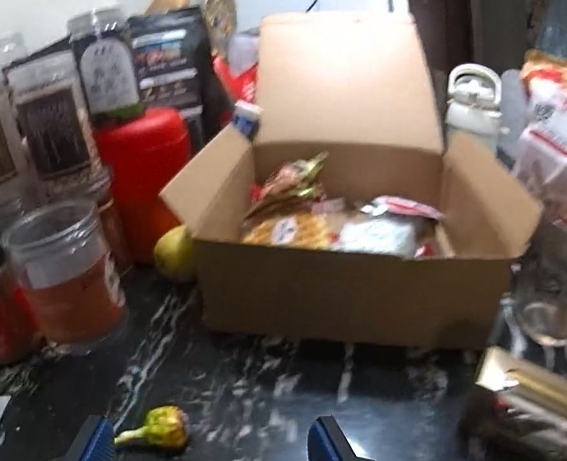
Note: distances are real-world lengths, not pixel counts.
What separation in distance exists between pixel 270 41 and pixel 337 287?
41.3 cm

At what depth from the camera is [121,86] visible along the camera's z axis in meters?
0.322

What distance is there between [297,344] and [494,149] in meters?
0.567

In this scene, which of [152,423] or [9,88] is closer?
[152,423]

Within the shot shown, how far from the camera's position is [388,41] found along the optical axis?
505mm

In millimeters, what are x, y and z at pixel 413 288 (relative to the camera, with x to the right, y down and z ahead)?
(89, 35, 255)

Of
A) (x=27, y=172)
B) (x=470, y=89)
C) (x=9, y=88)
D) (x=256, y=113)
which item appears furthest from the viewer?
(x=470, y=89)

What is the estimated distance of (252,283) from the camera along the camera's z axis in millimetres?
275

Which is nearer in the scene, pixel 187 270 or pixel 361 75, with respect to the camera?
pixel 187 270

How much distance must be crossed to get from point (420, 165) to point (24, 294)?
1.435ft

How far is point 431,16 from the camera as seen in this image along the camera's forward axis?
3.203m

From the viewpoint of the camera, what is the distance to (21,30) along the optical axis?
381mm

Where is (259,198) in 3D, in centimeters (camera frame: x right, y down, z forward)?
(-2.7, -3.6, 44.4)

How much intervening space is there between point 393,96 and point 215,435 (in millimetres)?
436

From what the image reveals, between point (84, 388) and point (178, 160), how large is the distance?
22.9 cm

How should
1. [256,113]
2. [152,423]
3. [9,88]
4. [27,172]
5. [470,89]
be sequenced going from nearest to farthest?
1. [152,423]
2. [9,88]
3. [27,172]
4. [256,113]
5. [470,89]

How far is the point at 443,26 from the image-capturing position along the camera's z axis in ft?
10.555

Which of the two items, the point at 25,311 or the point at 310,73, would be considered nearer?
the point at 25,311

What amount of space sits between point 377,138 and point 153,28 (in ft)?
0.962

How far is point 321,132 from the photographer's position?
463mm

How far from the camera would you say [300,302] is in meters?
0.277

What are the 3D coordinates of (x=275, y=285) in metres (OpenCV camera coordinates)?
(-0.006, 0.039, 0.273)

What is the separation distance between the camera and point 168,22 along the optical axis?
0.420m
